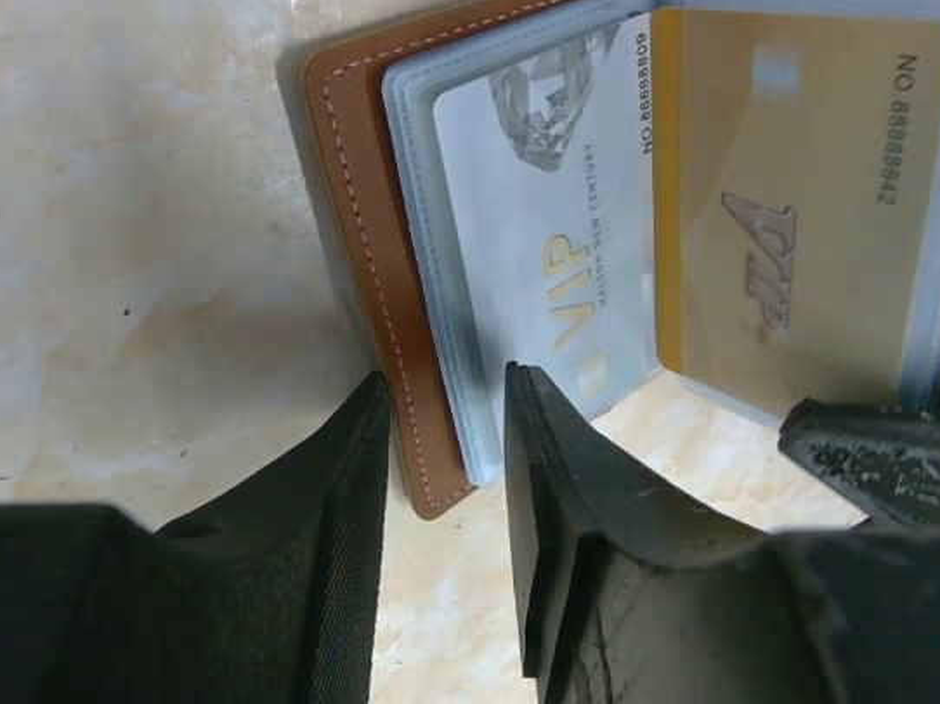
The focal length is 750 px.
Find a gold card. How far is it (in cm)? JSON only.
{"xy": [798, 97], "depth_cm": 13.0}
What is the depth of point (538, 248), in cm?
14.6
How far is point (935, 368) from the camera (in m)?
0.133
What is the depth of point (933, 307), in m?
0.127
